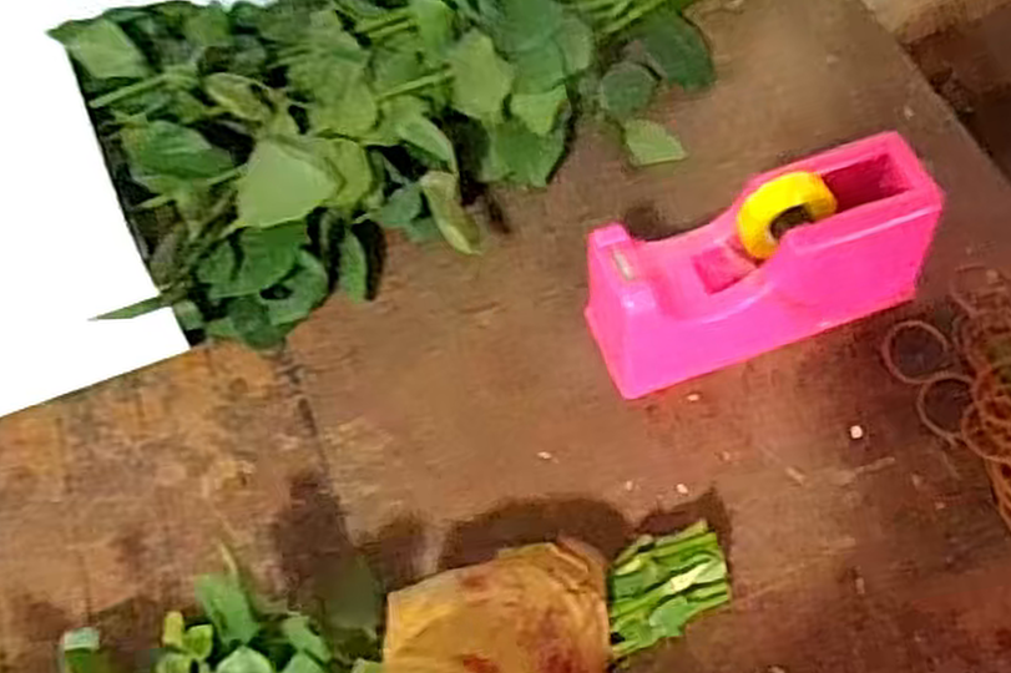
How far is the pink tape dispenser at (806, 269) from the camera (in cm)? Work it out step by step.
Endpoints: (585, 323), (943, 201)
Real size ≈ 22.4 cm
Apparent size = √((943 − 585)² + (323 − 201)²) = 378 px
Focal length ≈ 1000 px
Depth = focal length × real size ÷ apparent size = 1000 × 22.4 ÷ 378 = 59.3 cm
